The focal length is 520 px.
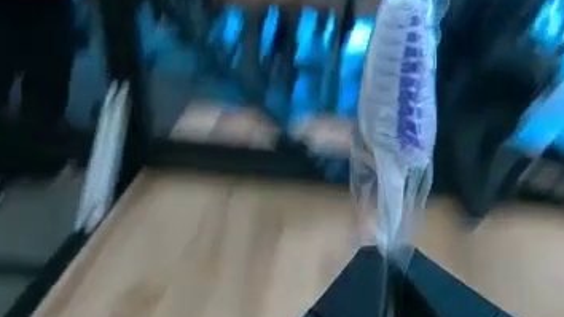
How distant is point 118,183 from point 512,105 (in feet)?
1.406

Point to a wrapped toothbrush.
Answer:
(397, 78)

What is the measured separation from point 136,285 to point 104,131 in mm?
185

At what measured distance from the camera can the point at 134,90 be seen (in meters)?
0.588

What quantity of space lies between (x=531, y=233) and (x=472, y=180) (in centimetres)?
21.2

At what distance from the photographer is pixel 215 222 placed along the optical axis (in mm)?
560

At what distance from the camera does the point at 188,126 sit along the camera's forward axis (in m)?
0.725

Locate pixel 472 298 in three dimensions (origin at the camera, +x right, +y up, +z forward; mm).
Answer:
(30, -22, 77)

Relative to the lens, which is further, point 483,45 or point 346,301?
point 483,45

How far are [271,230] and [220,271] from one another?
80mm

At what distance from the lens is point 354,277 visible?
0.086 meters

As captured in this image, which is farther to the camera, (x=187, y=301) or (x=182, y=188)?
(x=182, y=188)

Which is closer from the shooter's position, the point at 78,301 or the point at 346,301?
the point at 346,301

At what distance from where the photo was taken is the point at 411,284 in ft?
0.278

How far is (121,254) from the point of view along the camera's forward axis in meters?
0.515

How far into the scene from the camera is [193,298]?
18.21 inches

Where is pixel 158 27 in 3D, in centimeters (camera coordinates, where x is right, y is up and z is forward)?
(-12.6, 13.5, 56.4)

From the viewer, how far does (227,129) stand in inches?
28.18
